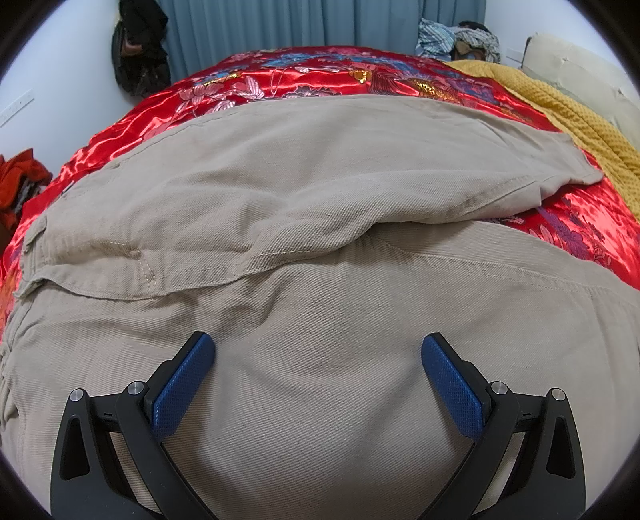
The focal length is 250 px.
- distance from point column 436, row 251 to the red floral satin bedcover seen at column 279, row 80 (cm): 32.2
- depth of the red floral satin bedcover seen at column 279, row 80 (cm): 27.3
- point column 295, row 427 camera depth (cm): 6.6
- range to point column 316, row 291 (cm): 9.8
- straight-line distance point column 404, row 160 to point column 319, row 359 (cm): 14.6
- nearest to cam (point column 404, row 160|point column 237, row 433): point column 237, row 433
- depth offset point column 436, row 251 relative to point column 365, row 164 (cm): -4.2
